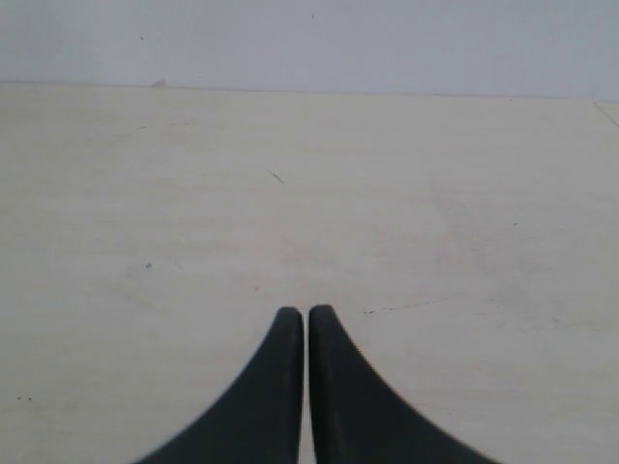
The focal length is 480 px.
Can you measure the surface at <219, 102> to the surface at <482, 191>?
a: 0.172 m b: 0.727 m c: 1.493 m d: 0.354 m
d
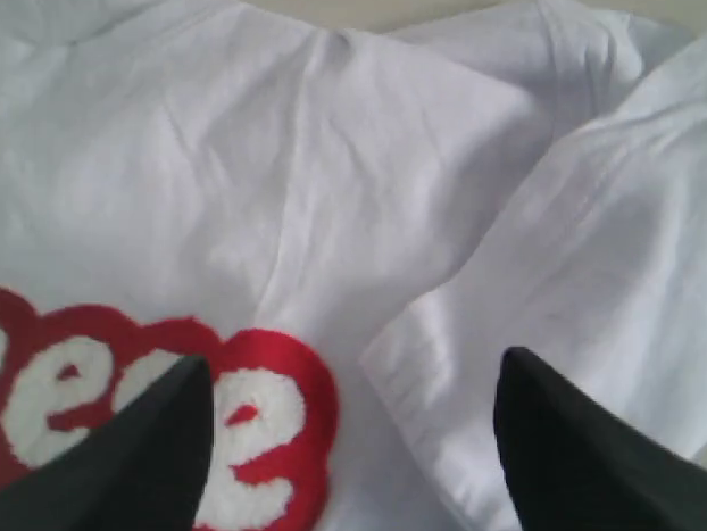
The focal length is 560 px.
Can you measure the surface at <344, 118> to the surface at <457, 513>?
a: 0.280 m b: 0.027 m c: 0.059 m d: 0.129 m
d
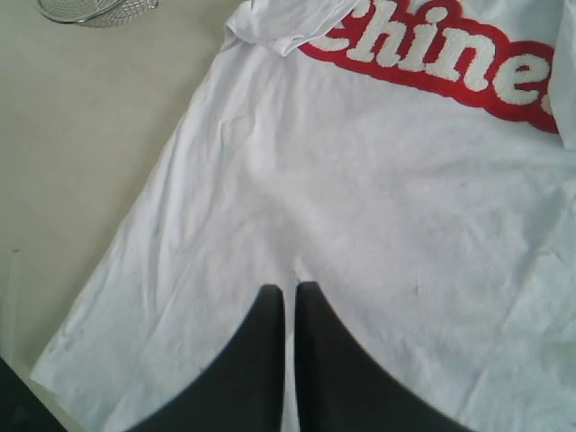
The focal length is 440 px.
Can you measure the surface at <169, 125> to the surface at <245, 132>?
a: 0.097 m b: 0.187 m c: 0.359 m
a
